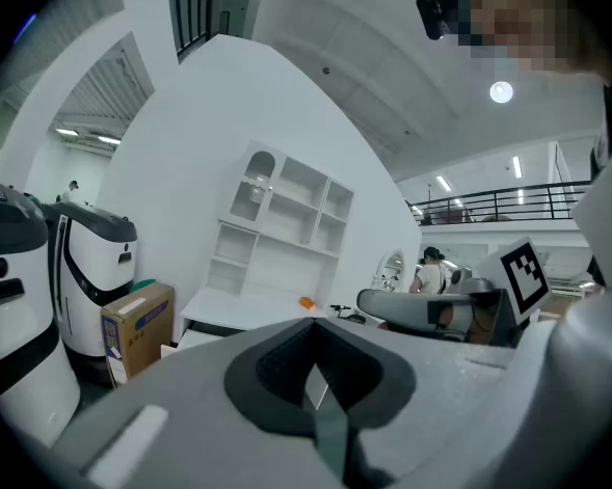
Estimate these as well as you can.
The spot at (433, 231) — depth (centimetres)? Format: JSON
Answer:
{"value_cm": 327.4}
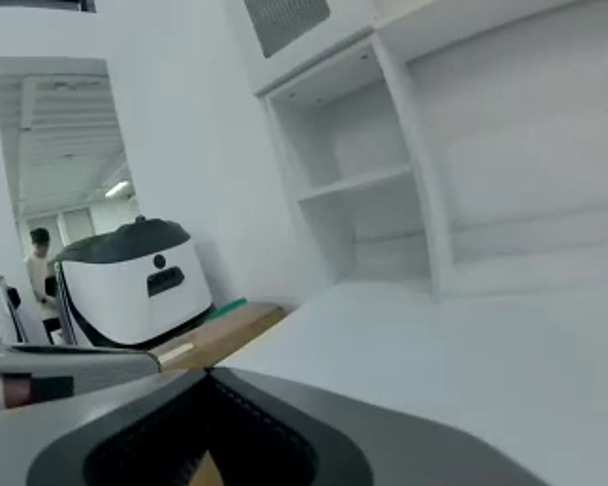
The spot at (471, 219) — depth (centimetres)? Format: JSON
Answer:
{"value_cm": 64.4}
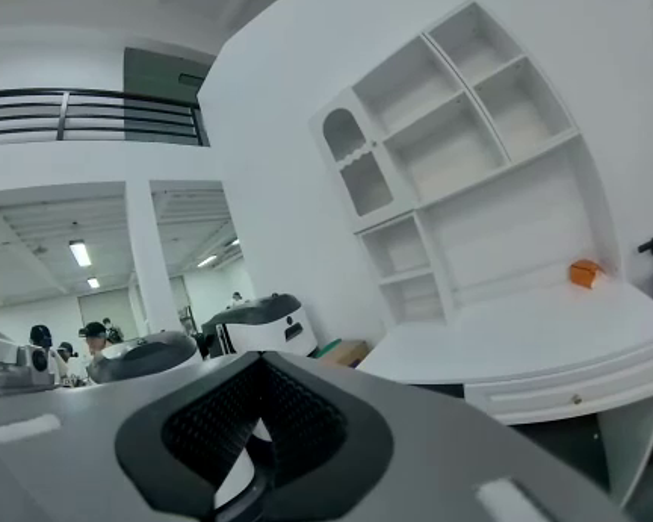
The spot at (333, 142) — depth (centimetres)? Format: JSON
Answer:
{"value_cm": 101.4}
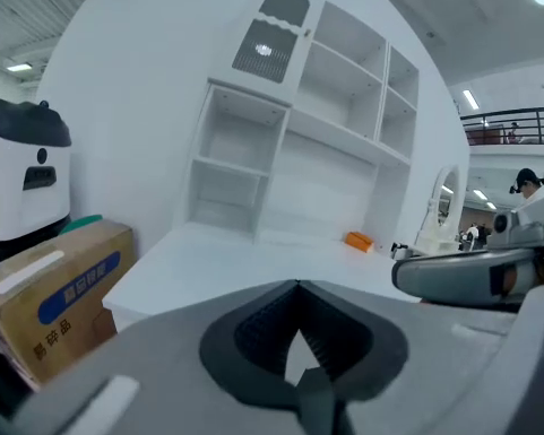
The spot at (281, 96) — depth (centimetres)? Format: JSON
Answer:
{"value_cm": 46.5}
